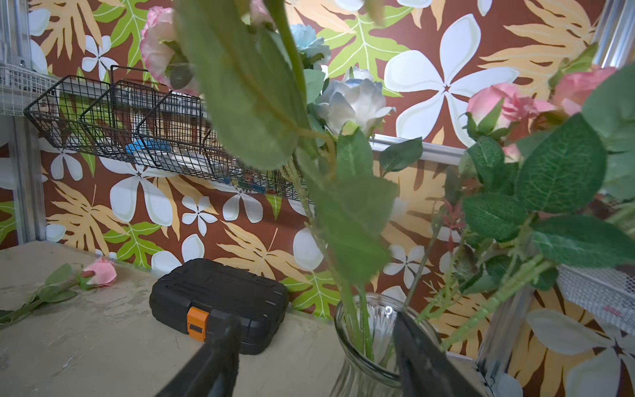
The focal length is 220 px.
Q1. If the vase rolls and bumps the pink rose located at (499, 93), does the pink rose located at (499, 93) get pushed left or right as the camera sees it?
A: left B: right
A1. B: right

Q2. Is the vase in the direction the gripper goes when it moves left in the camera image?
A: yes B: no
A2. B: no

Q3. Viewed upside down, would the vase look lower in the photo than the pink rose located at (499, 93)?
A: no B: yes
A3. A: no

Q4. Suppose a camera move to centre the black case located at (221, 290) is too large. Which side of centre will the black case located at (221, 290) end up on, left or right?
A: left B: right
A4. B: right

